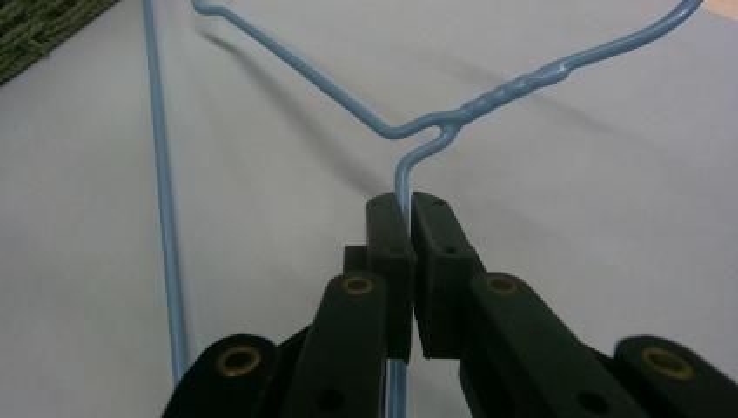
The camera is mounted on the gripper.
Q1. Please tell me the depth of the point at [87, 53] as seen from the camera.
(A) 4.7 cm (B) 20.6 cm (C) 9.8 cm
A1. B

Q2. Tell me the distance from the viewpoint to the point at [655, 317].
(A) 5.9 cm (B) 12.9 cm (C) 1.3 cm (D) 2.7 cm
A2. B

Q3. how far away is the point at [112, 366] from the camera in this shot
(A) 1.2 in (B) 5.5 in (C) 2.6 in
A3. B

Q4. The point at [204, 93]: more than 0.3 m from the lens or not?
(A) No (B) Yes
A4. A

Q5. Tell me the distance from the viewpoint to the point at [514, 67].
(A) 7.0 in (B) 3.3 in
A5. A

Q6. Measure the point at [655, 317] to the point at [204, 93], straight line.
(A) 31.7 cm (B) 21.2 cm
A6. B

